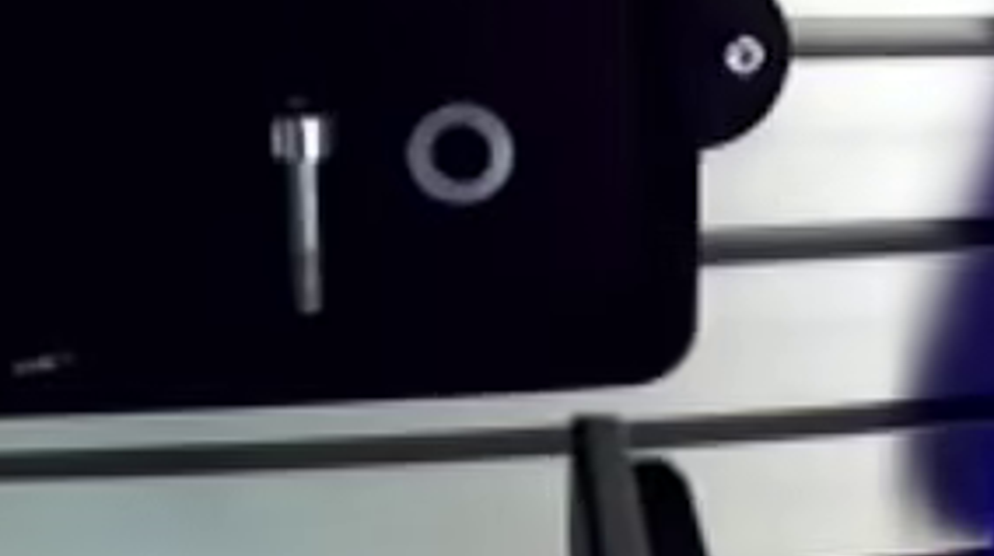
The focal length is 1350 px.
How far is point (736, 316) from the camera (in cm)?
32.3
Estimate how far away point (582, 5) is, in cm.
28.5
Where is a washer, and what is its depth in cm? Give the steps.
Position in the image: (456, 190)
Edge pixels: (407, 153), (512, 153)
Size in the image = 512 − 407 = 105 px
True size ≈ 2.3 cm
Distance from the camera = focal length × true size / size in the image = 1350 × 2.3 / 105 = 29.6 cm
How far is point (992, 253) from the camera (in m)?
0.317
